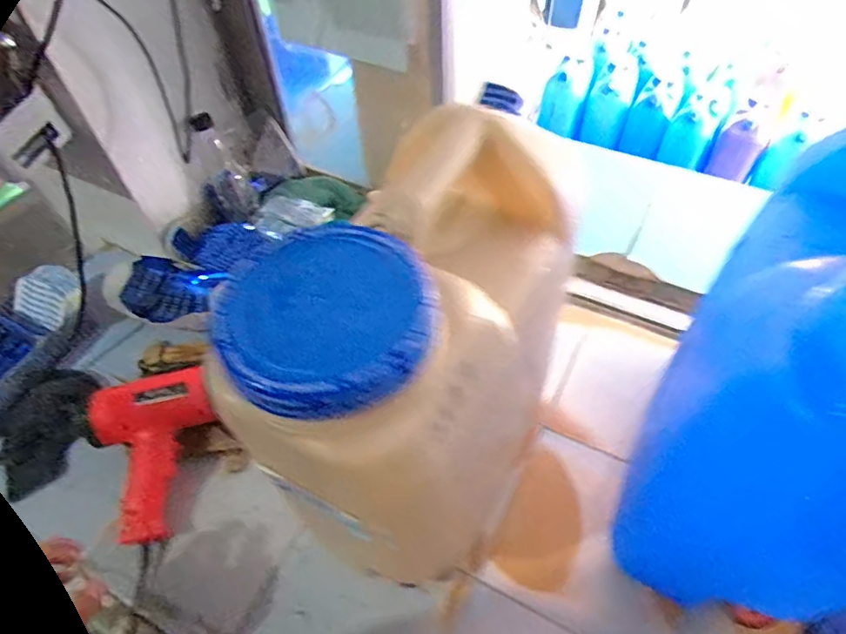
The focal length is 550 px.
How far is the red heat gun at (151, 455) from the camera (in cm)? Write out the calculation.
Opposite edges: (120, 384), (163, 539)
Real size ≈ 18.9 cm
Size in the image = √((163 - 120)² + (539 - 384)²) = 161 px
Depth = focal length · real size / size in the image = 550 · 18.9 / 161 = 64.6 cm
